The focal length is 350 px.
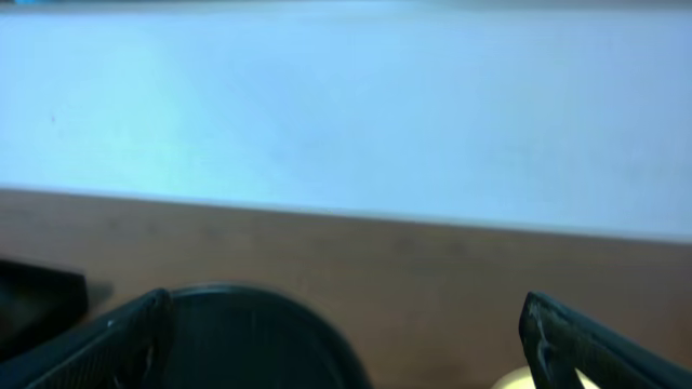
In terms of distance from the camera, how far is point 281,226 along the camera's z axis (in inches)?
22.62

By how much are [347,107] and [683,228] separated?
532 mm

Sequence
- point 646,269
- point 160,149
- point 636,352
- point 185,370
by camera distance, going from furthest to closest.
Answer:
point 160,149, point 646,269, point 185,370, point 636,352

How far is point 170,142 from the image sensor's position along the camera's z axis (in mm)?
631

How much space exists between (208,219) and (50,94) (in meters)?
0.387

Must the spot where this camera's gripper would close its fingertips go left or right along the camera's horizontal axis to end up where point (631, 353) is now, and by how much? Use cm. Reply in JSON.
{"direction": "right", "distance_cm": 5.3}

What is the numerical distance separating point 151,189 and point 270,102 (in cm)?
31.2

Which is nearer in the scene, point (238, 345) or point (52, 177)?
point (238, 345)

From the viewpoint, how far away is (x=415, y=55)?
1.645ft

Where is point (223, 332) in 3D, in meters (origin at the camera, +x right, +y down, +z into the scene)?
(-0.131, 0.153, 0.383)

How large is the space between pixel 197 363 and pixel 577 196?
22.12 inches

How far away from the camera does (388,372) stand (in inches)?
13.44

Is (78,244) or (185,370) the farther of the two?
(78,244)

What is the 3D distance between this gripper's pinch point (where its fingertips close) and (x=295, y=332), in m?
0.312

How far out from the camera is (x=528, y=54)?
47.5 centimetres

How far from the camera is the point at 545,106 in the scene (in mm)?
494

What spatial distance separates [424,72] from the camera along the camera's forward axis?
508 mm

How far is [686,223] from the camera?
0.512 meters

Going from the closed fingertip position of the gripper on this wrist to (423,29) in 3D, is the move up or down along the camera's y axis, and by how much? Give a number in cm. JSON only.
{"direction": "up", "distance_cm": 26.3}

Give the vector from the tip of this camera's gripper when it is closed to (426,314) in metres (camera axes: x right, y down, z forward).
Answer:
(0.097, 0.106, 0.308)

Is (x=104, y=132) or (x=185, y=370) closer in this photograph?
(x=185, y=370)

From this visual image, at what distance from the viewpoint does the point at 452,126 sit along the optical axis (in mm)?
529

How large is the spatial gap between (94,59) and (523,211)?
2.494 ft

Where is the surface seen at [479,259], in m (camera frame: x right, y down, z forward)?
(0.190, 0.093, 0.488)

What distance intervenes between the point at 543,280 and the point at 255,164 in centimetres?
47.2

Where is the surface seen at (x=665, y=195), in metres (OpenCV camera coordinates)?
(0.468, 0.003, 0.505)

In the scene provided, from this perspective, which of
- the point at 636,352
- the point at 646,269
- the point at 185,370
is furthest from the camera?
the point at 646,269
